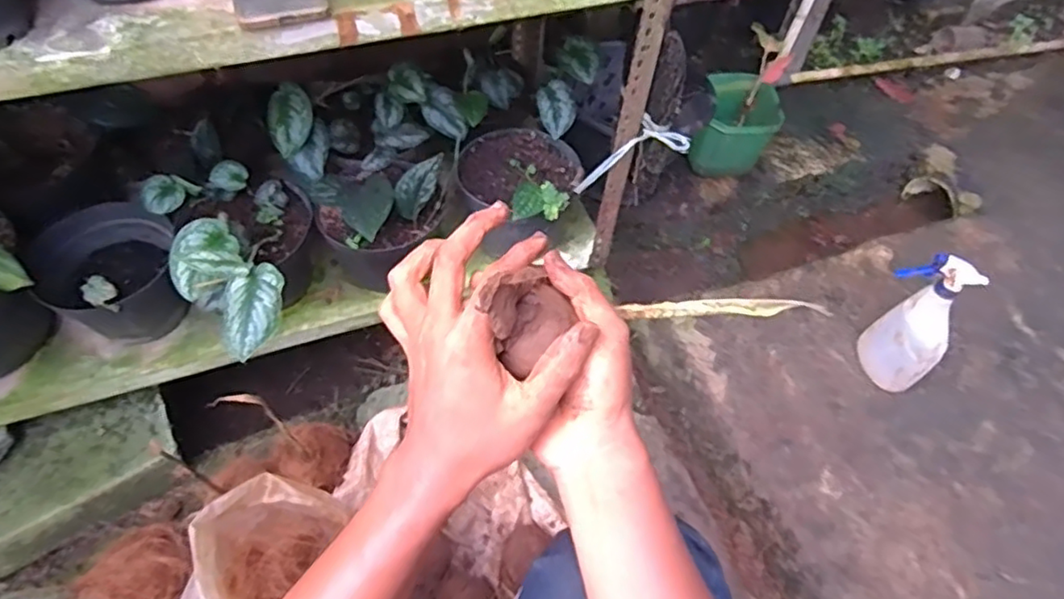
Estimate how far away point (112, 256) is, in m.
0.764
